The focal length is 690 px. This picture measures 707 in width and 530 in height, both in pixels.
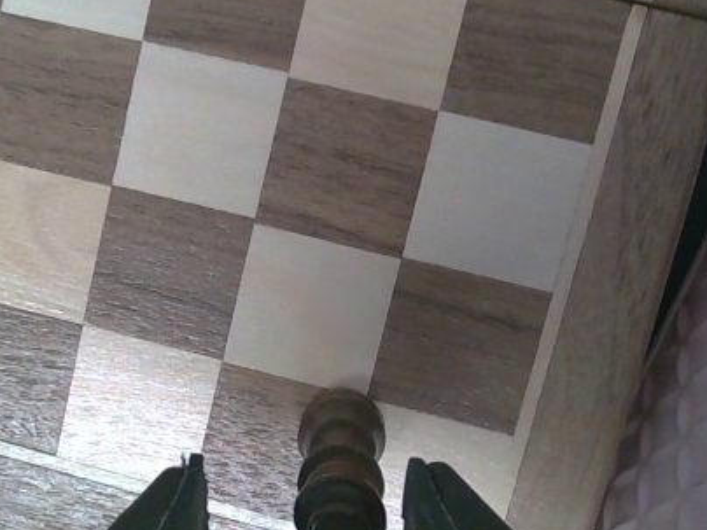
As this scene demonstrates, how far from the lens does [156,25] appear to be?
0.134 m

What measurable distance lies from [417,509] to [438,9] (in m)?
0.093

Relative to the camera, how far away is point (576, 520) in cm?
14.4

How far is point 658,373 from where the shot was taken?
0.158 m

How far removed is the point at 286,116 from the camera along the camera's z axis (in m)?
0.136

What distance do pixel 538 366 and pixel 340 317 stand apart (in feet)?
0.133

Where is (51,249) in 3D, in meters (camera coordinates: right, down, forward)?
(-0.063, -0.003, 0.138)

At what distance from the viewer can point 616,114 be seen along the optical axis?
13.7cm

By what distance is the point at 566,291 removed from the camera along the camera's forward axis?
0.140 metres

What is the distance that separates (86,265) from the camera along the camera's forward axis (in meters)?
0.138

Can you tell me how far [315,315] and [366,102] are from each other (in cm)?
4.4

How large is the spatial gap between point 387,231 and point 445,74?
0.107 feet

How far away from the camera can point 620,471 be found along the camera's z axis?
15.4 cm

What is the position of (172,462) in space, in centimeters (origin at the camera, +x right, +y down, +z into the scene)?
(-3.8, 4.2, 14.2)

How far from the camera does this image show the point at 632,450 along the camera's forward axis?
0.154 meters

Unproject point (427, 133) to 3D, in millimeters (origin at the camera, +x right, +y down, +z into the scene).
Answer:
(14, -26, 137)

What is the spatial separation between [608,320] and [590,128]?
38 millimetres
